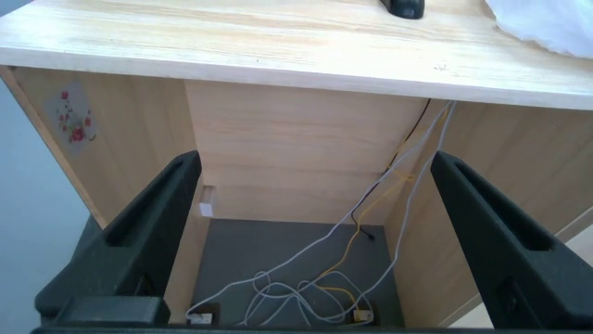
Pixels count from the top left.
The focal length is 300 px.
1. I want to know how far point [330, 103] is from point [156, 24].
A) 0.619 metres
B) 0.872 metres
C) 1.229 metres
A)
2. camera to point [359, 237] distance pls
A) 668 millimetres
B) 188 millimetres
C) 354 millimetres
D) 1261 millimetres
D)
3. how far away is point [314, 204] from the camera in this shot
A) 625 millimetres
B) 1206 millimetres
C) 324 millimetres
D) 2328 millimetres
B)
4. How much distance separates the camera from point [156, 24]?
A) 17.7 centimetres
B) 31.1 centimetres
B)
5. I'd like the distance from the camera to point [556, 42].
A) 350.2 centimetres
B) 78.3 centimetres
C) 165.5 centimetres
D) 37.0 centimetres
D)
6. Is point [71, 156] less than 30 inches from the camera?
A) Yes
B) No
A)
